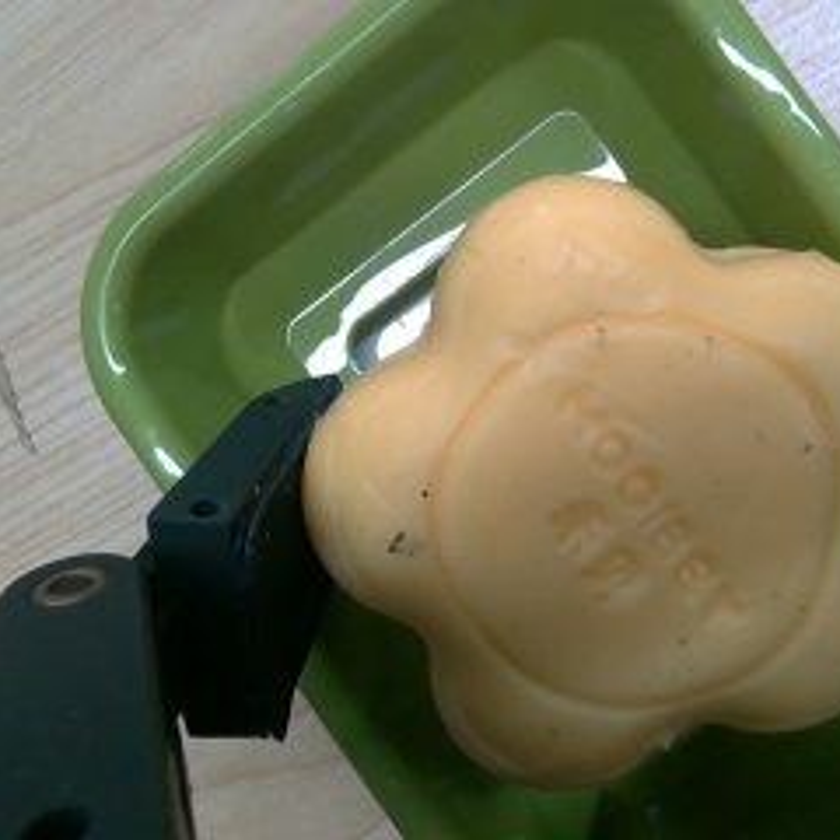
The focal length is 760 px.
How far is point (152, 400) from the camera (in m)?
0.099
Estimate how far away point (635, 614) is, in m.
0.064
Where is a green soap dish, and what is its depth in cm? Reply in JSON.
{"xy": [267, 257], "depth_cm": 11.5}
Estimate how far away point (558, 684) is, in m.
0.066
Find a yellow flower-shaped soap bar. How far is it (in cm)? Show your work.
Pixel: (596, 474)
Edge pixels: (516, 780), (707, 254)
Apparent size = √((707 − 516)² + (780 − 254)²) = 560 px
Physical size ≈ 5.0 cm
Distance from the camera = focal length × physical size / apparent size = 760 × 5.0 / 560 = 6.8 cm
